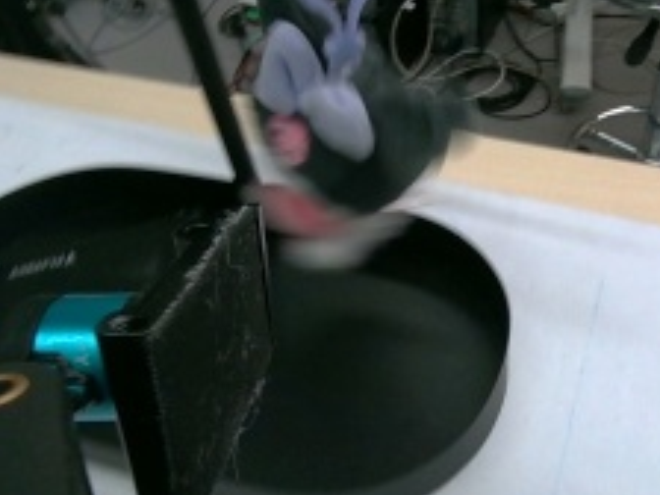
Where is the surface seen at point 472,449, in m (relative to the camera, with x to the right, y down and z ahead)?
(0.057, 0.080, 0.245)

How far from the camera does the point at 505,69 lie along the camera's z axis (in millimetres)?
1621

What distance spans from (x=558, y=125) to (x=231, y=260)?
147.7 cm

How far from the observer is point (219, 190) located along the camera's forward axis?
1.187 feet

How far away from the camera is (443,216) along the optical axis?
1.175 ft

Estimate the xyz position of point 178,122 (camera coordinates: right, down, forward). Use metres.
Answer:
(-0.104, -0.087, 0.477)

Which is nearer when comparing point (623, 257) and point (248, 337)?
point (248, 337)

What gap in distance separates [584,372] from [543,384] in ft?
0.066

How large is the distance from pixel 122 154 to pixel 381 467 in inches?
11.31

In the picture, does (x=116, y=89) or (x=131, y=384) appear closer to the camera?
(x=131, y=384)

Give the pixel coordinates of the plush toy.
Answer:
(337,148)

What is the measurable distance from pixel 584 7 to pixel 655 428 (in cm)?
169.8

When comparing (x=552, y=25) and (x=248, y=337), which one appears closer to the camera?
(x=248, y=337)

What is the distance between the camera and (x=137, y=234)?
0.373 meters

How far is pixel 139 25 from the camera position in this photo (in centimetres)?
190.4

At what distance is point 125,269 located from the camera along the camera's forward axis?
34.5cm

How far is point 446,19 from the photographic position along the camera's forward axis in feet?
5.377

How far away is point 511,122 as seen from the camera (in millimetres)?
1476
